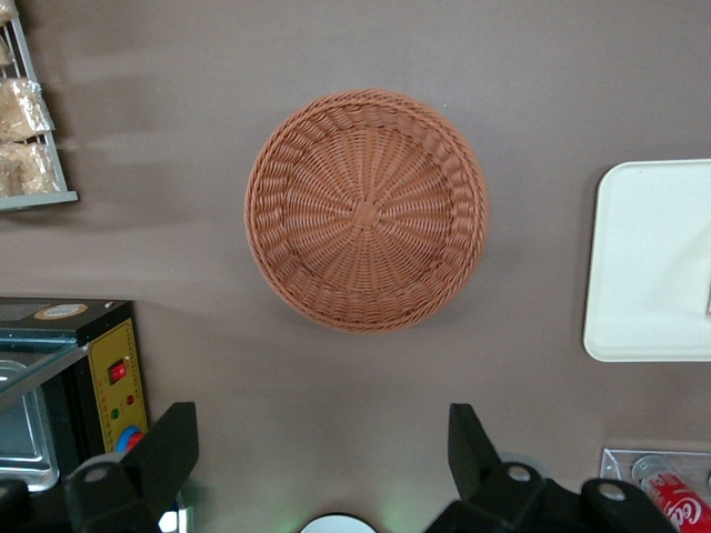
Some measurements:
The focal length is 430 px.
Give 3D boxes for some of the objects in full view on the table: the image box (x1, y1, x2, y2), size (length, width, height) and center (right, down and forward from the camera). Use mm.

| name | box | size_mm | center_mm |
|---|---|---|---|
| round wicker basket | [246, 90, 488, 332] | [283, 283, 61] | [12, -63, 544] |

